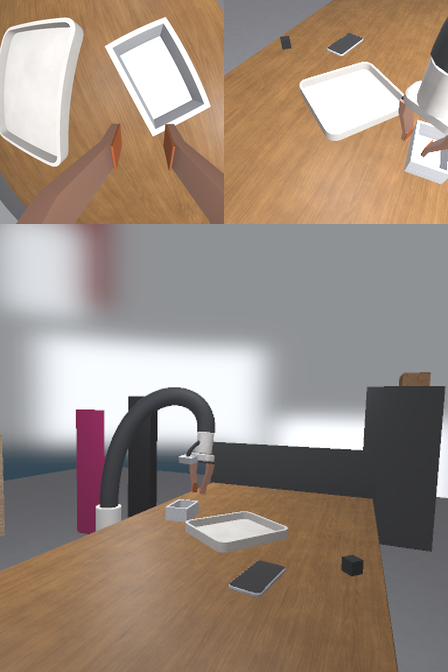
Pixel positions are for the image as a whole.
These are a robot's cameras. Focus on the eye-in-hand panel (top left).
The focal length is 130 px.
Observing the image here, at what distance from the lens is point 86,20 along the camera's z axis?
18.2 centimetres

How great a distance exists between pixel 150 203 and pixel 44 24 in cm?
39.2

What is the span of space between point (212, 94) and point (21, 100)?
35.7cm

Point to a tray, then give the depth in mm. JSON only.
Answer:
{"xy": [159, 75], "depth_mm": 169}

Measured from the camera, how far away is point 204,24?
0.136 m

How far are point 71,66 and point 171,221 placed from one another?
0.396 m

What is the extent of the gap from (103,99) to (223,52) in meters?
0.203

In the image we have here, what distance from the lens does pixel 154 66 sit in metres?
0.168

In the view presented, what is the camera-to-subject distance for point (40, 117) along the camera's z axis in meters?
0.237

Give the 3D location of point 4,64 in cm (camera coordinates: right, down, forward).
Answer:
(-26.9, -10.9, 23.8)

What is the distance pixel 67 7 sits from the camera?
185mm

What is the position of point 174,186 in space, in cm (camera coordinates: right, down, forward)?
(10.9, 14.2, 20.2)

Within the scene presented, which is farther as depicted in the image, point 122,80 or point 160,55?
point 122,80

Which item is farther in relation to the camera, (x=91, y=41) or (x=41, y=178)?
(x=41, y=178)

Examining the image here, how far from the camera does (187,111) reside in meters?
0.135

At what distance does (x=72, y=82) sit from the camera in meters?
0.204

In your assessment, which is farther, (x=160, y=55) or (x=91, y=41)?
(x=91, y=41)

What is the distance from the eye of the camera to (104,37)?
0.181 metres
